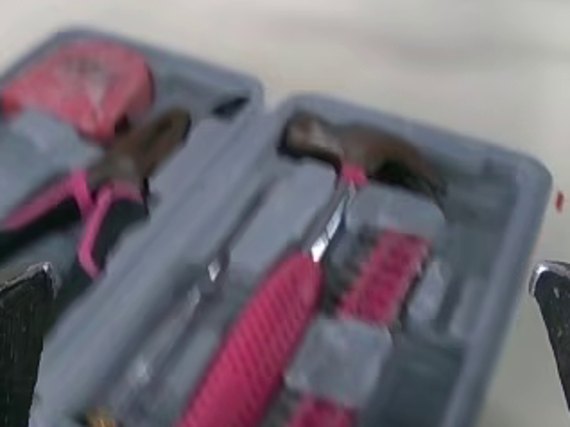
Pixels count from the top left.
how far away is point (346, 348) from the camera in this shot

It's roughly 230 millimetres from the lens.

How far away from the viewer does point (380, 106) sit?

About 348 millimetres.

Estimate how far point (346, 348) lies from point (380, 106) in the physical scene.

I'd say 154 millimetres.

Point (246, 275) to point (160, 359), how far?

Best guess: 46 millimetres.

Please determine how far apart point (228, 339) and point (409, 259) are.

About 74 millimetres, straight-line.

Need depth of point (429, 266) from the camera.

I'd say 262 millimetres.

What is the distance between the camera and point (409, 259)?

I'd say 259 millimetres.

